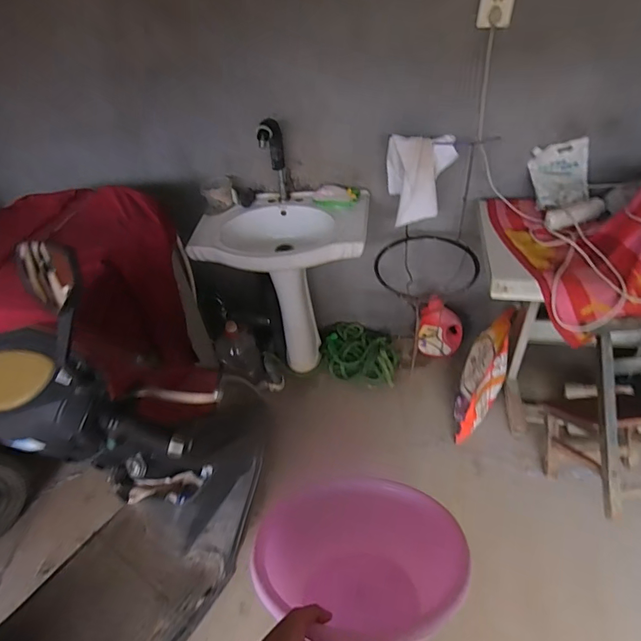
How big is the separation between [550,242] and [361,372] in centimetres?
93.0

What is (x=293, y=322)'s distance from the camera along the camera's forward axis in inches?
69.73

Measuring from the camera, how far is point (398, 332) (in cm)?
202.0

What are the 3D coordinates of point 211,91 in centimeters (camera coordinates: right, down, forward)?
(-40.8, -85.8, 156.7)

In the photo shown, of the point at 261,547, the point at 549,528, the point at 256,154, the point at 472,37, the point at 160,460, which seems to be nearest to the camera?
the point at 261,547

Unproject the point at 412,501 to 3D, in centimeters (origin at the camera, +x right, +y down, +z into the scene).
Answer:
(16.1, 31.9, 73.5)

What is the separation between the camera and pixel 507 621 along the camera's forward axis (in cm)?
120.3

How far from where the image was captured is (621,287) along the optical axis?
3.666ft

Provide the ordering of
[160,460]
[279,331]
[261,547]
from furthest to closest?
1. [279,331]
2. [160,460]
3. [261,547]

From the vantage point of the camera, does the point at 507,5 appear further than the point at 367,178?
No

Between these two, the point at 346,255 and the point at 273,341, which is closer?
the point at 346,255

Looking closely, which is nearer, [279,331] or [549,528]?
[549,528]

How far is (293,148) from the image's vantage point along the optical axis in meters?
1.552

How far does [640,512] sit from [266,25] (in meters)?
2.089

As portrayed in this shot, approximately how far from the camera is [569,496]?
141.9 centimetres

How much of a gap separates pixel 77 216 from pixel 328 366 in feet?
3.754

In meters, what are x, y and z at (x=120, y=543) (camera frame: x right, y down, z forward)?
(-0.551, 0.615, 1.154)

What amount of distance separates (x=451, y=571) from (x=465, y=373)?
3.631ft

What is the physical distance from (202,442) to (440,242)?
1.122 meters

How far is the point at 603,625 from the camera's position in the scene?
3.876ft

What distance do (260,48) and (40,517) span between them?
1.865 metres

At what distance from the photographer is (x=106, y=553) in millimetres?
1138

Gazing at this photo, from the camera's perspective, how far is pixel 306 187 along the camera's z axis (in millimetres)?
1598
